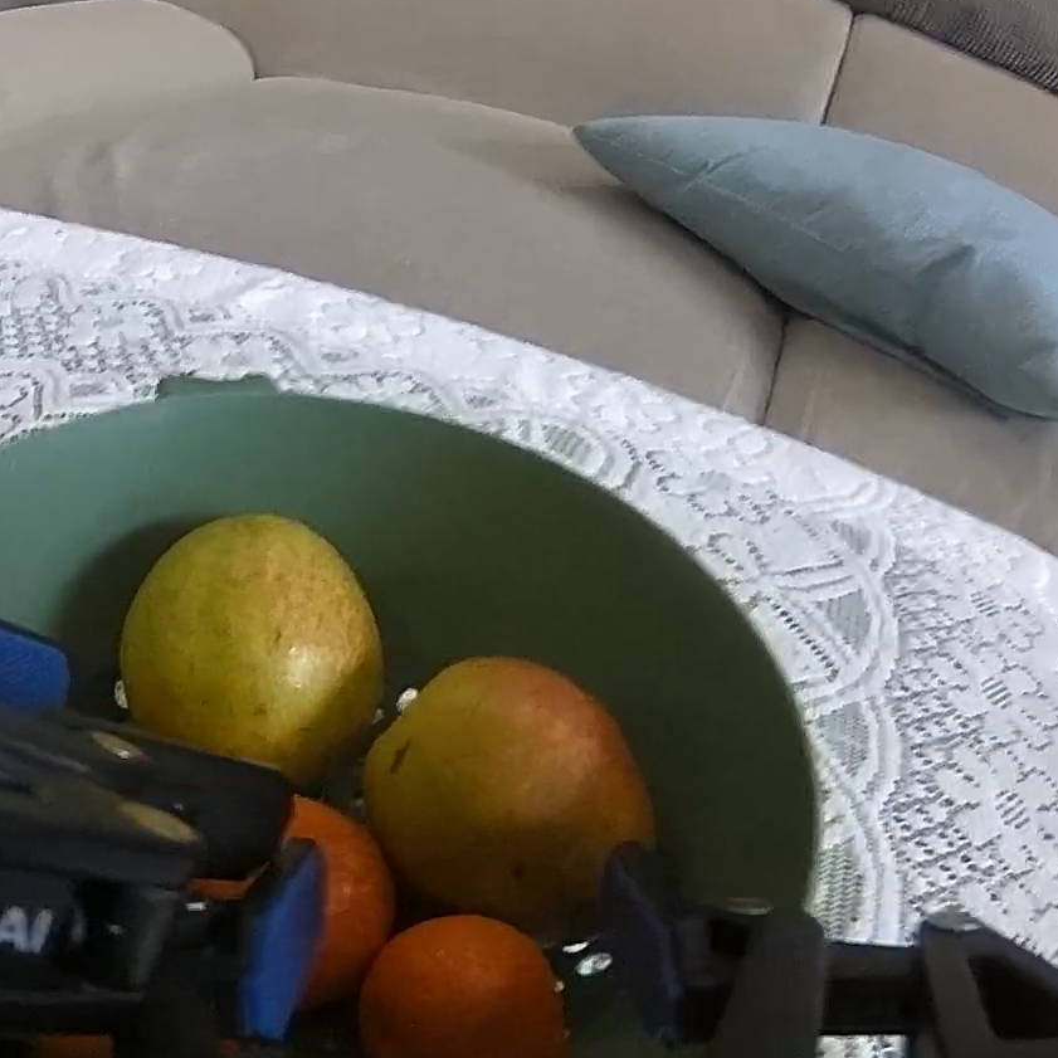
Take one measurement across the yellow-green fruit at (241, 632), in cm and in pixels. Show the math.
Real size ≈ 6.2 cm
Opposite edges: (136, 596), (382, 681)
Apparent size = √((382 − 136)² + (681 − 596)²) = 260 px
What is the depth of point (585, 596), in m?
0.23
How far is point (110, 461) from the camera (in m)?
0.22
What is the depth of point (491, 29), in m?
1.01
